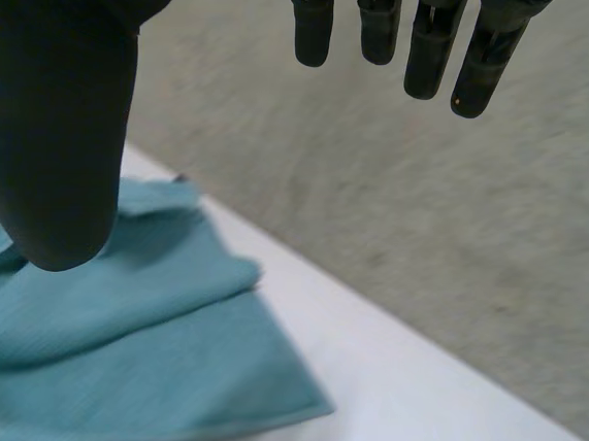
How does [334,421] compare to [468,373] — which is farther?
[468,373]

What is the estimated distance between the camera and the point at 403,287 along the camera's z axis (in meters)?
0.676

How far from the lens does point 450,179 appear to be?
0.621 metres

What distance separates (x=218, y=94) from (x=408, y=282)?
0.486 meters

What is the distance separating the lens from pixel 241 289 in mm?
557

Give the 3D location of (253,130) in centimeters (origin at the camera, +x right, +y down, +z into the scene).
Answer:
(-7.6, -16.6, 74.3)

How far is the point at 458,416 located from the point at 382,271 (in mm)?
237

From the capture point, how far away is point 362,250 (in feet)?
2.282

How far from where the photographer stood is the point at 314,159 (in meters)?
0.705

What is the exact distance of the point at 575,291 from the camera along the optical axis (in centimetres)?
57.6

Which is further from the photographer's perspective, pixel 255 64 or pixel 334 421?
pixel 255 64

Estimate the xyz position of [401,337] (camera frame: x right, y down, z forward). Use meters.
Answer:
(0.169, 0.184, 0.644)

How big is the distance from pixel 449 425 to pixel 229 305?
32.4 cm

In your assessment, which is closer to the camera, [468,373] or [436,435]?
[436,435]

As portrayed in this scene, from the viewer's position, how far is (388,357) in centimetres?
59.2

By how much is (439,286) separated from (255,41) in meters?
0.527

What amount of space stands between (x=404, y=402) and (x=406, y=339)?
13.1 centimetres

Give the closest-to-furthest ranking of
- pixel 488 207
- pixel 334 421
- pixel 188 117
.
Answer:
1. pixel 334 421
2. pixel 488 207
3. pixel 188 117

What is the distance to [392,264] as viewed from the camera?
2.225ft

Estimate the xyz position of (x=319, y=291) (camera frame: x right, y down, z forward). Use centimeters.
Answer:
(4.0, 11.4, 66.4)

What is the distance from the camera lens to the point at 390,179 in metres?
0.657

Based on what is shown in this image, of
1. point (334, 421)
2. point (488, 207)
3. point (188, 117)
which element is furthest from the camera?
point (188, 117)

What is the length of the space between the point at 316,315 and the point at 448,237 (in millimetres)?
240
